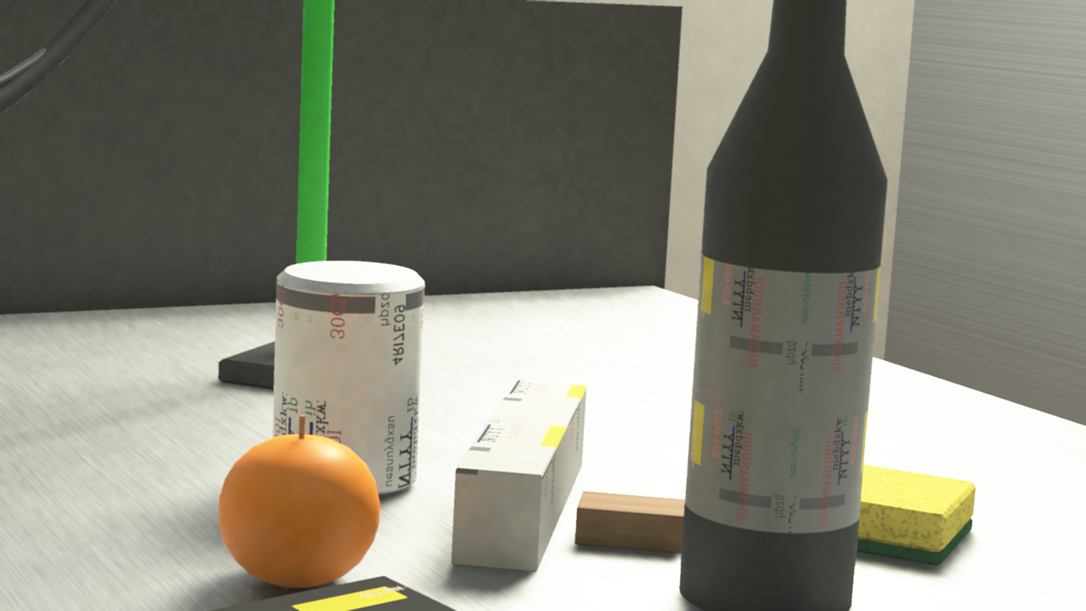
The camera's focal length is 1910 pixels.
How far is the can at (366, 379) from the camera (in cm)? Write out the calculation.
Physical size ~ 7.2 cm
Edge pixels: (274, 376), (420, 382)
Size in the image = sqrt((420 - 274)**2 + (382 - 376)**2) = 146 px
Distance from the camera = focal length * physical size / size in the image = 1910 * 7.2 / 146 = 94.2 cm
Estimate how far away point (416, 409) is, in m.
0.96
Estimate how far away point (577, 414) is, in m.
0.99
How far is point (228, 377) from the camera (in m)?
1.19
